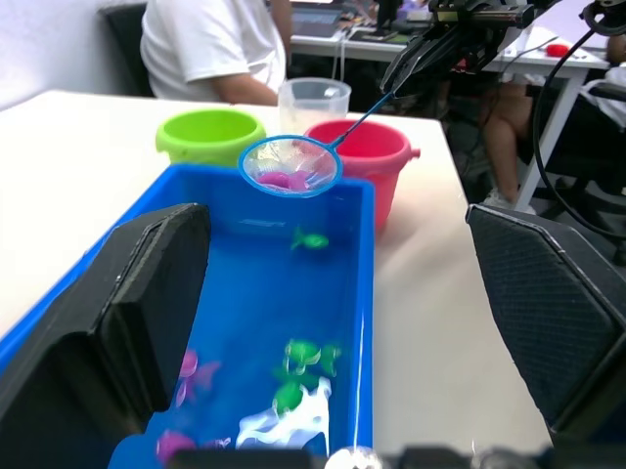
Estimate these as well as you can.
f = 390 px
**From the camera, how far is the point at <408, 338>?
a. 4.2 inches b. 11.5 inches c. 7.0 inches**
b.

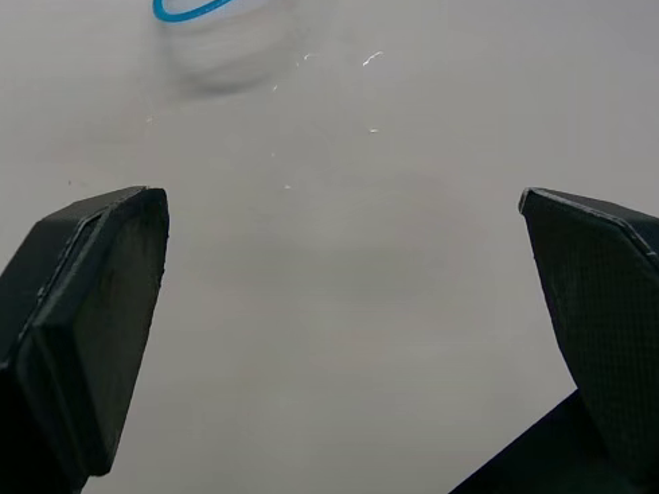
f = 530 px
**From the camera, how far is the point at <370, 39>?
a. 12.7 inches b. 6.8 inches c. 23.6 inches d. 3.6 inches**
b.

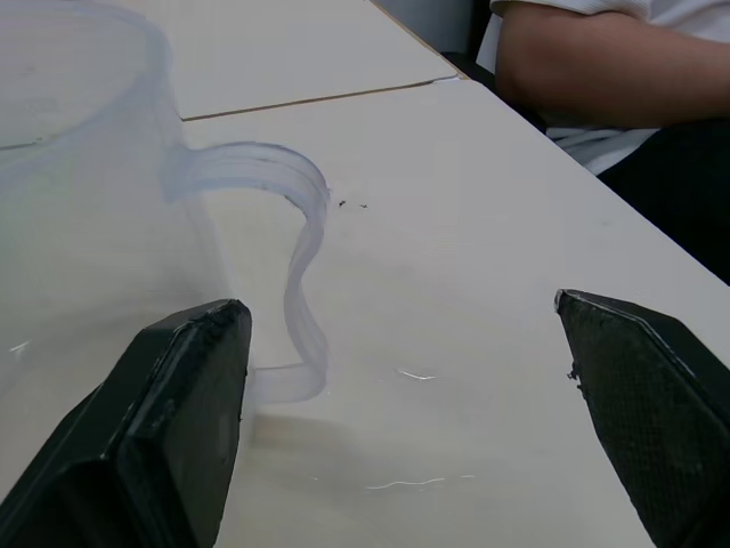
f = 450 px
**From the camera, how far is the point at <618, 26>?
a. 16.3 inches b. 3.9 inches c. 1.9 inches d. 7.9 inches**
a.

